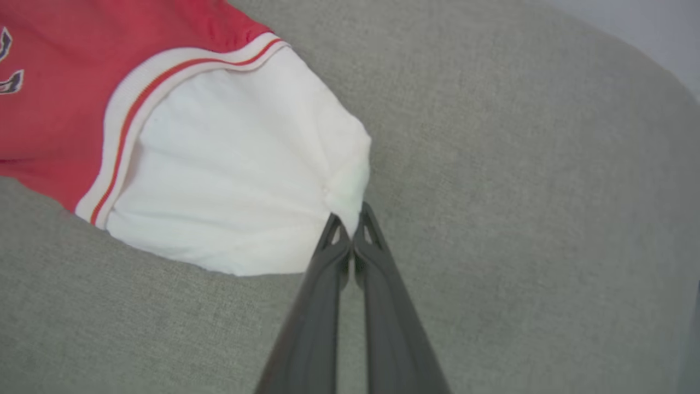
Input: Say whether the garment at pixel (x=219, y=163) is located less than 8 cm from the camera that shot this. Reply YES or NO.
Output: NO
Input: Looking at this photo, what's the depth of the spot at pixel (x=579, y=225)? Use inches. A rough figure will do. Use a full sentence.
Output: Measured from the camera, the spot at pixel (x=579, y=225) is 7 in away.
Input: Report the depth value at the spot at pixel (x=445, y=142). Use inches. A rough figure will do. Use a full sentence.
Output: The camera is separated from the spot at pixel (x=445, y=142) by 7 in.
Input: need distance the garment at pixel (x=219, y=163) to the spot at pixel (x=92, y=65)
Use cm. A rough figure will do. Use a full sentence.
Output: The direct distance between the garment at pixel (x=219, y=163) and the spot at pixel (x=92, y=65) works out to 10 cm.
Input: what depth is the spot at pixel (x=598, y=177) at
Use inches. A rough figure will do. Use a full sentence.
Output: The z-distance from the camera to the spot at pixel (x=598, y=177) is 7 in.
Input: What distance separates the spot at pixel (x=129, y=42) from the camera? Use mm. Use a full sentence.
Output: In this image, the depth of the spot at pixel (x=129, y=42) is roughly 144 mm.
